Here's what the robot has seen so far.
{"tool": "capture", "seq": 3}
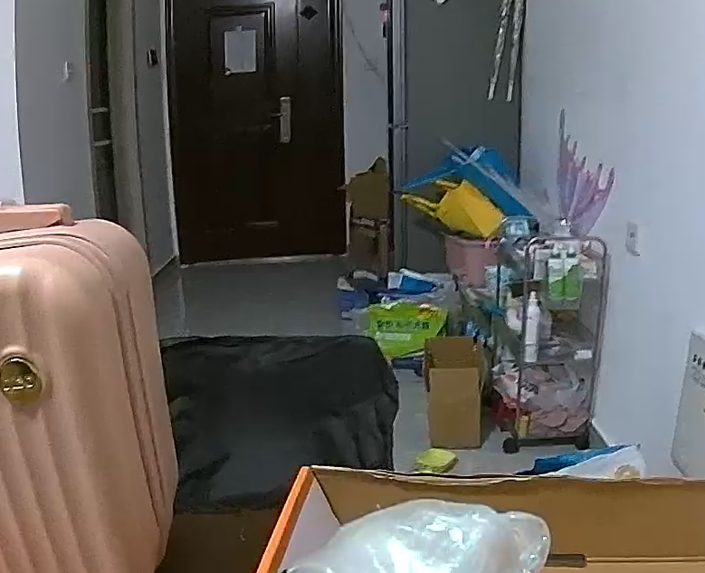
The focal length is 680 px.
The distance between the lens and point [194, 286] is 4.24m.
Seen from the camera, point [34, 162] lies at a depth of 2.49m.
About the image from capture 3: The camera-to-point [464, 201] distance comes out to 2.50m.
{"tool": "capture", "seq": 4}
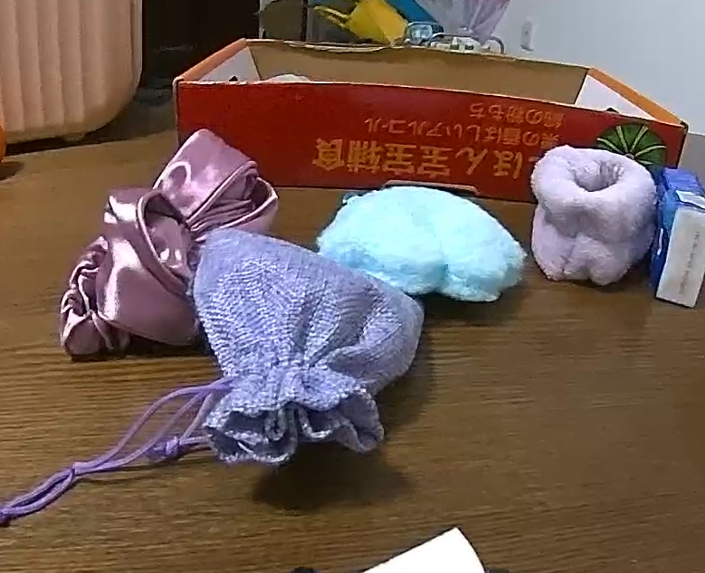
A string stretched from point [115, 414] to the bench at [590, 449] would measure 0.17m.
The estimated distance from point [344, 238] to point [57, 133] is 0.36m.
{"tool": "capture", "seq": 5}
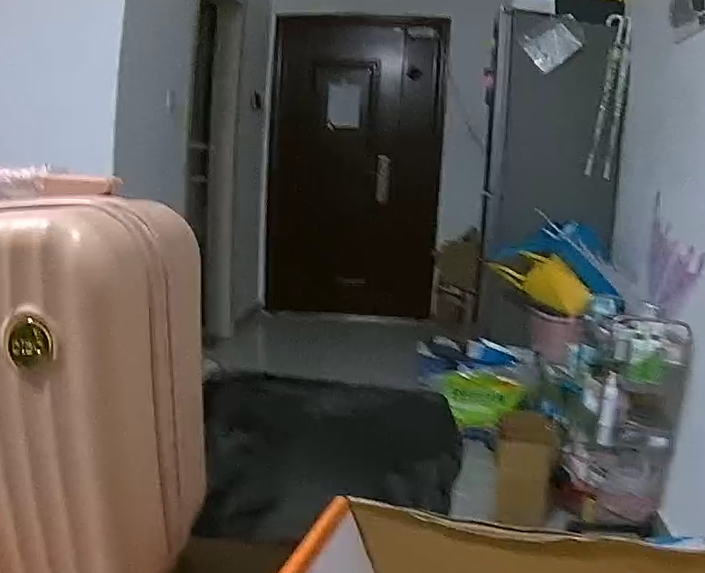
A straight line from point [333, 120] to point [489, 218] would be 2.07m long.
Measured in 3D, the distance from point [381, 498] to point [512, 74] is 2.14m.
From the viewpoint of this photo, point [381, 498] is 1.09m away.
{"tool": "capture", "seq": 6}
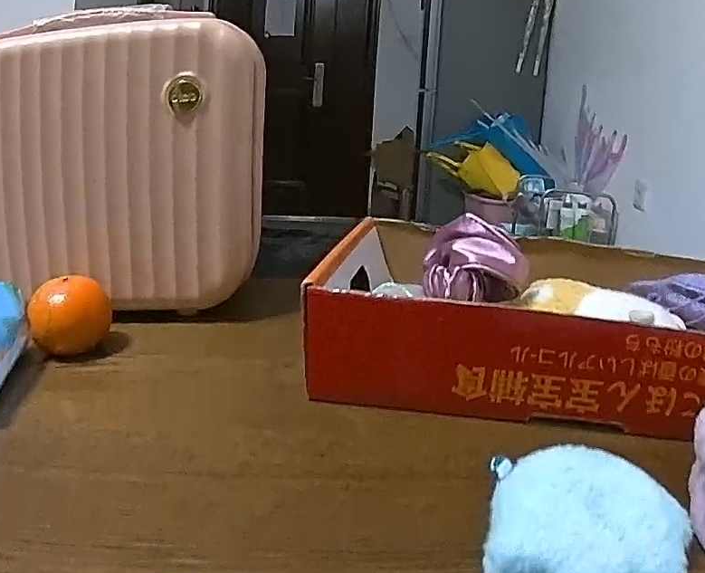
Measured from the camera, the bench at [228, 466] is 0.32m away.
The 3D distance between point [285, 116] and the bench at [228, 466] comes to 4.62m.
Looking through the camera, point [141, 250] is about 0.50m away.
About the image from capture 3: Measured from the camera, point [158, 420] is 0.42m away.
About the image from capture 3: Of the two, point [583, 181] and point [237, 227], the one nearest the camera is point [583, 181].
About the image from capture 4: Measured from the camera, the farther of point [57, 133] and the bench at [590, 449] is point [57, 133].
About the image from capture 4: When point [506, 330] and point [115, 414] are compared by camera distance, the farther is point [506, 330].
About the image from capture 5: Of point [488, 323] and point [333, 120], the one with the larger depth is point [333, 120].
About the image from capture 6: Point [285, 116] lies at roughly 4.73m from the camera.
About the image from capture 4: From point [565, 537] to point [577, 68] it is 0.52m.
